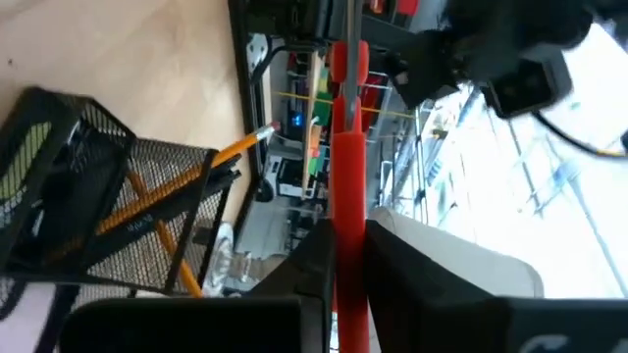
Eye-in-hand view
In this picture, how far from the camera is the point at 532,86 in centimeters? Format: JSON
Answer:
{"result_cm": 24.9}
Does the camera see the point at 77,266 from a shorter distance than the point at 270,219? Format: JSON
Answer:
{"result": true}
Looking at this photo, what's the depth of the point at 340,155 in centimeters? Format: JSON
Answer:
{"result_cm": 9.0}
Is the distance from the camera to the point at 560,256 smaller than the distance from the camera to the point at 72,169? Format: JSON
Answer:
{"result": false}
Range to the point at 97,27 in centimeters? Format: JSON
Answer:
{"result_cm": 22.5}
